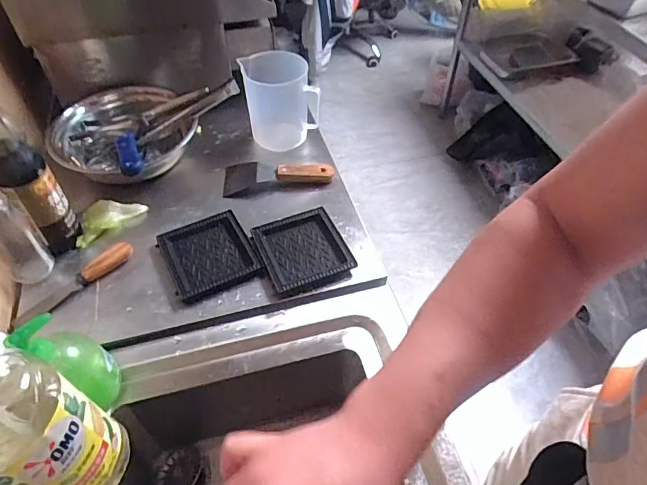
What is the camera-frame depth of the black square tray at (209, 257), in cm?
71.4
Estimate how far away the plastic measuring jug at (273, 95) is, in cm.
89.4
